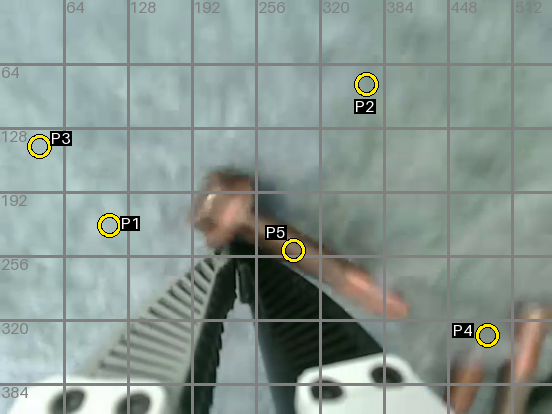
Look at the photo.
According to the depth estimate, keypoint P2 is 0.10 meters from the camera.
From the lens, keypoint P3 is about 0.11 meters away.
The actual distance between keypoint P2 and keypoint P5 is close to 0.05 meters.
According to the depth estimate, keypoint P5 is 0.12 meters from the camera.
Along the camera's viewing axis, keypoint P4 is 0.13 meters out.
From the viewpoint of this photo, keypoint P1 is 0.12 meters away.
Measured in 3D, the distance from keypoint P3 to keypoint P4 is 0.15 meters.
